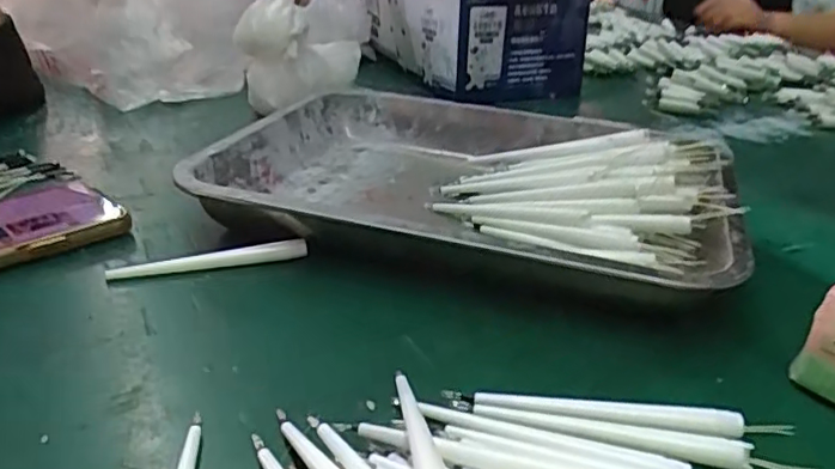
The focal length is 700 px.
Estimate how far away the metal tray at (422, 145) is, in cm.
49.2
